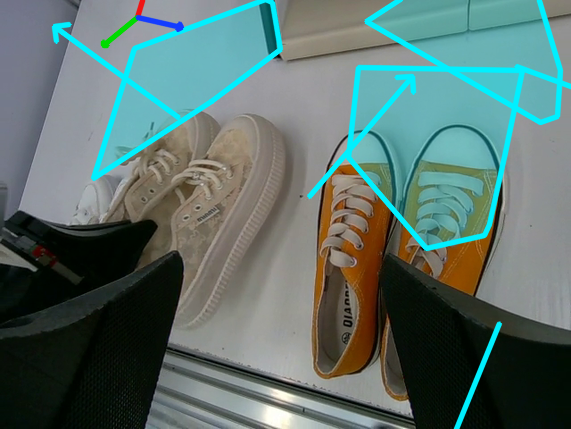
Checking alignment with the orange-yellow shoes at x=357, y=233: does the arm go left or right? right
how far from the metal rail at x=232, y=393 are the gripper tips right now 0.333 m
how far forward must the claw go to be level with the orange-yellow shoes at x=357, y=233 0.108 m
